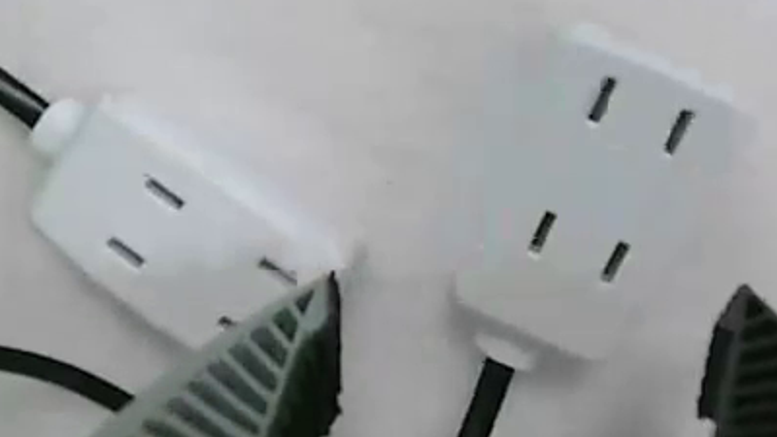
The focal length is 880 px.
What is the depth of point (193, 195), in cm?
13.6
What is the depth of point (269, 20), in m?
0.150
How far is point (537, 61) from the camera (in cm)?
14.8
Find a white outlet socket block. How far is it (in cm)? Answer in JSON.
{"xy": [605, 156], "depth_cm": 13.2}
